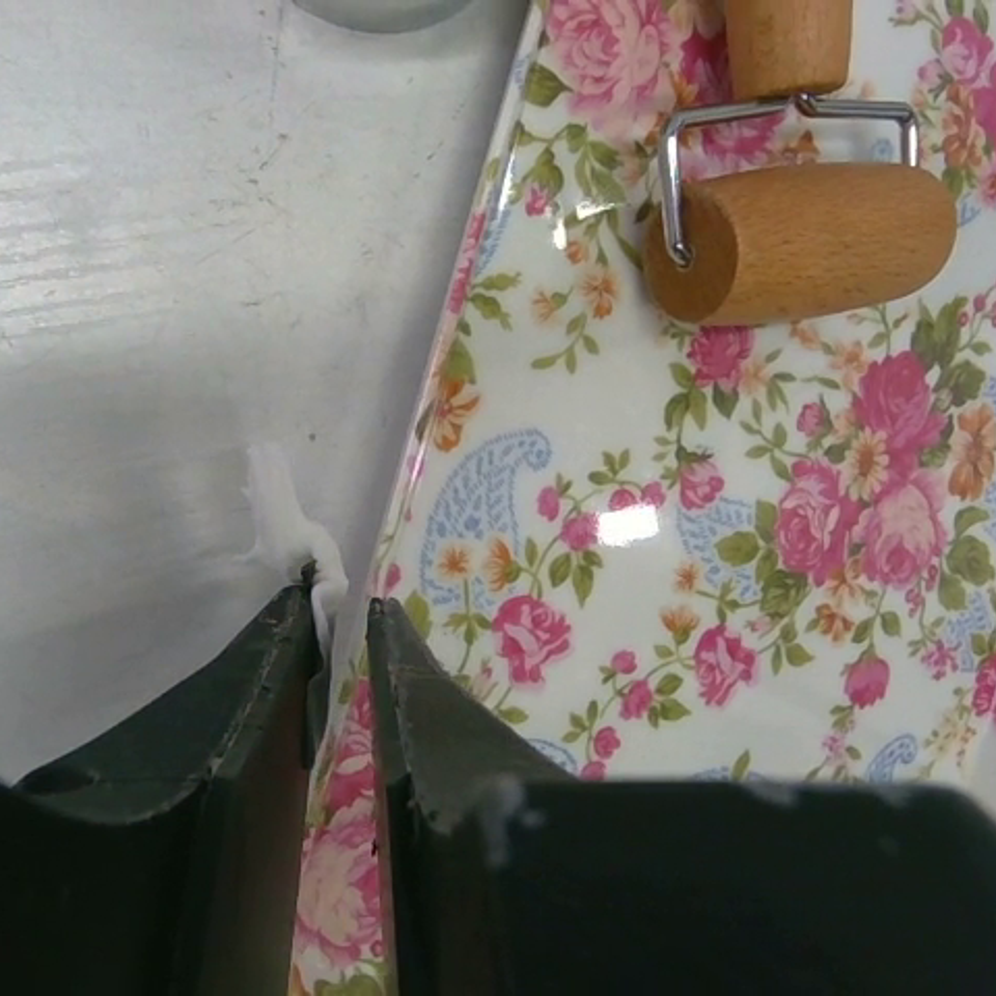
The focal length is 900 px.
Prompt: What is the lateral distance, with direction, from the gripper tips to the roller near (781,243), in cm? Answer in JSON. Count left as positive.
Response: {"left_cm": -7.9}

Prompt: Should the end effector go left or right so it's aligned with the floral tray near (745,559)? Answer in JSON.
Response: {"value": "right"}

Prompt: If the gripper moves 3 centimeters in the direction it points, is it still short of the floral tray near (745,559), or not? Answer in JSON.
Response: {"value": true}

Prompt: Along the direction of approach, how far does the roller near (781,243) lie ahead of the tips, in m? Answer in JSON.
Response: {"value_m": 0.060}

